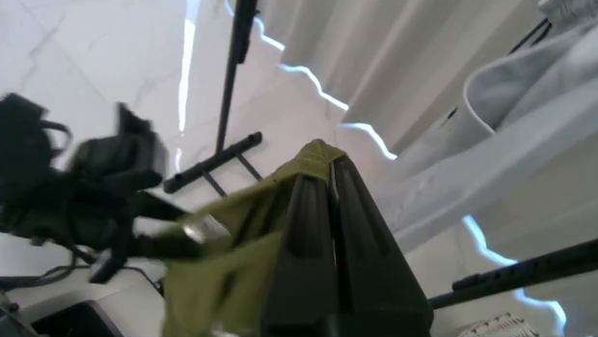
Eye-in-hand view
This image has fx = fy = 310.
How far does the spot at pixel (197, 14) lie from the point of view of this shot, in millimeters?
1510

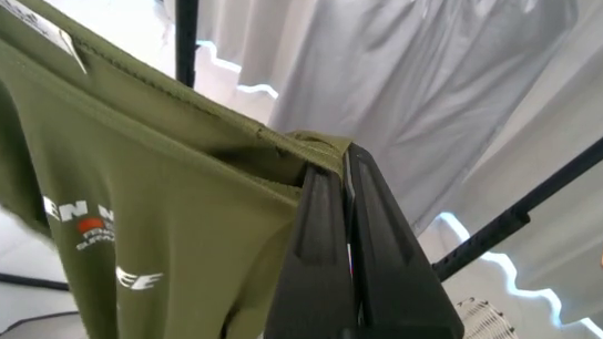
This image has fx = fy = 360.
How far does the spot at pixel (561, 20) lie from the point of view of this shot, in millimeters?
465

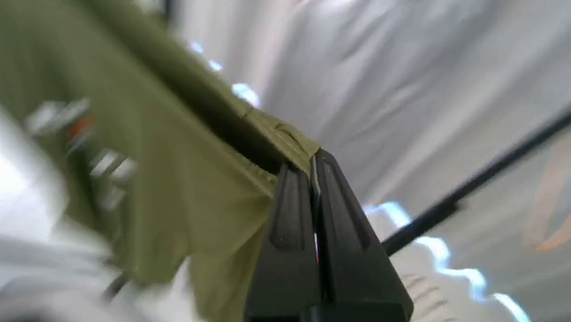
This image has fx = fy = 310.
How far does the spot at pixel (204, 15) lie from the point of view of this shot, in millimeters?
1494

